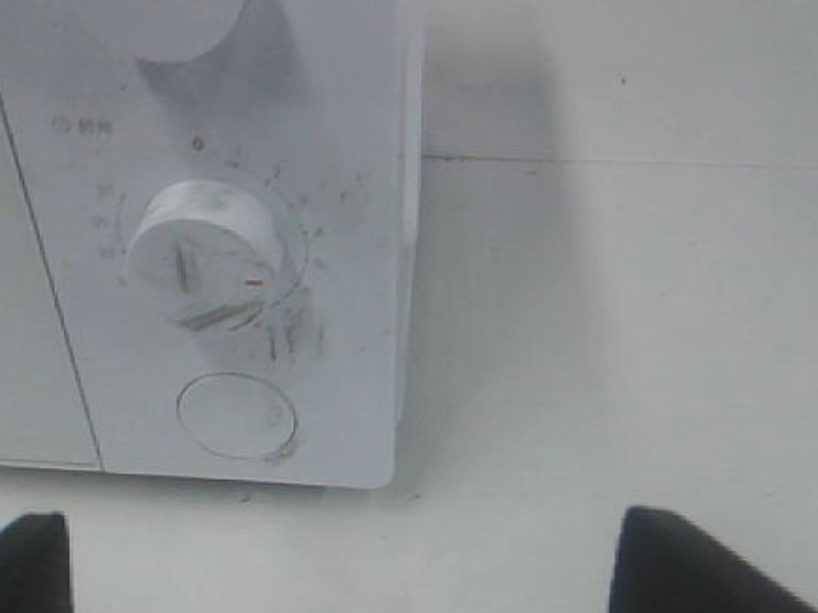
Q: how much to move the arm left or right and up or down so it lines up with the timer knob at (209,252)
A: 2.8 cm left, 1.1 cm up
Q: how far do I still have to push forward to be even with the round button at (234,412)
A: 15.1 cm
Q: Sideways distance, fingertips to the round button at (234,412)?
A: 2.8 cm left
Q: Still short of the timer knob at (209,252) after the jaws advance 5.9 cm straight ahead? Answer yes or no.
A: yes
